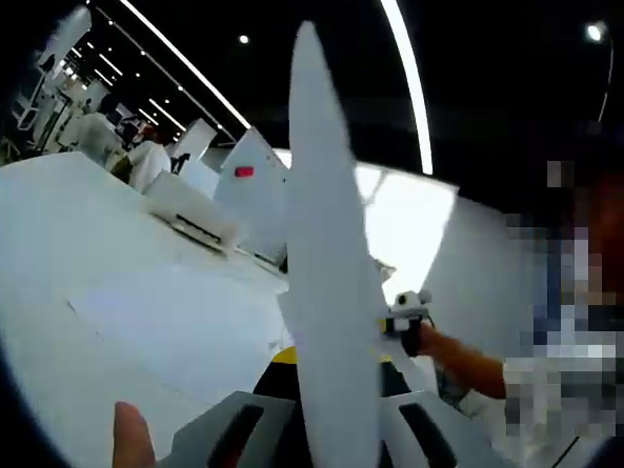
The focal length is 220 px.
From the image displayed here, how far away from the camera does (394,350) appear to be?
1.242 ft

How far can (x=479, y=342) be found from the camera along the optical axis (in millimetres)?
1773

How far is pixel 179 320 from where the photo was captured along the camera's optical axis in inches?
8.22

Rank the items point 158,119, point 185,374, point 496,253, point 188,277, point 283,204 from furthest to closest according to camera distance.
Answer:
point 158,119 > point 496,253 > point 283,204 > point 188,277 > point 185,374

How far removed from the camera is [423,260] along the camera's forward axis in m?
2.476

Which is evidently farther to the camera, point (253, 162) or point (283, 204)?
point (283, 204)

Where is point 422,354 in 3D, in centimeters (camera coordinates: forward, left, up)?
(39.4, -24.1, -26.8)

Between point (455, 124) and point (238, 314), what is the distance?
9.501ft

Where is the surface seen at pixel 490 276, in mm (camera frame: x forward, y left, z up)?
(2034, -2178, -505)

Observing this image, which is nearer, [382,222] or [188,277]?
[188,277]

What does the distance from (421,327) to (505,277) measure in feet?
8.739

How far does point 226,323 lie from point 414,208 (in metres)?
2.991

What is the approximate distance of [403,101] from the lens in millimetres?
2168

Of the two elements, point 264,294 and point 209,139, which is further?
point 209,139

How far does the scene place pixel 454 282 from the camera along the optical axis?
87.23 inches

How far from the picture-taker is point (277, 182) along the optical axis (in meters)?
1.434

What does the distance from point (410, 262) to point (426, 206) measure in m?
0.849

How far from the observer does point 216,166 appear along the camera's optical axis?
456.9 centimetres

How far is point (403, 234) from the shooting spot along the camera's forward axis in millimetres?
2717

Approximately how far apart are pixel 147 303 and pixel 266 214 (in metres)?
1.300

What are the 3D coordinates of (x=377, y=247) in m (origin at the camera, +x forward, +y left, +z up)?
(2.765, -0.835, -0.174)

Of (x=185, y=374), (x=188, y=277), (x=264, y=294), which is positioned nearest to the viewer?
(x=185, y=374)

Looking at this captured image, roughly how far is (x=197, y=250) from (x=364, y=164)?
339.4cm
